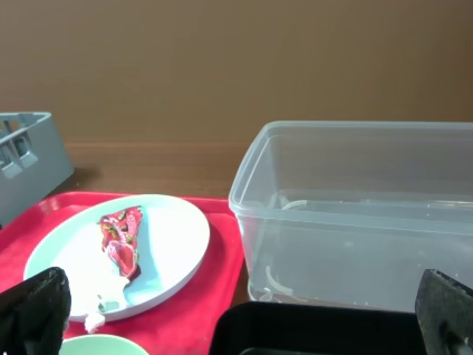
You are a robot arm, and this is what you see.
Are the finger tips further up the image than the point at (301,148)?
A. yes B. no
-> B
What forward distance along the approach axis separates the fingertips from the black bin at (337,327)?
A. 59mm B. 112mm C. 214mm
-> B
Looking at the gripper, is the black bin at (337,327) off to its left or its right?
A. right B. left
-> A
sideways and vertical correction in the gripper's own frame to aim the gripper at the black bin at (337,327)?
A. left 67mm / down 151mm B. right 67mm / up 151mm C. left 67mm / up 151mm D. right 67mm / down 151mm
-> D
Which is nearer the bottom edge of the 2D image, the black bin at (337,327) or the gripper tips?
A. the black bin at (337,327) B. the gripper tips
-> A
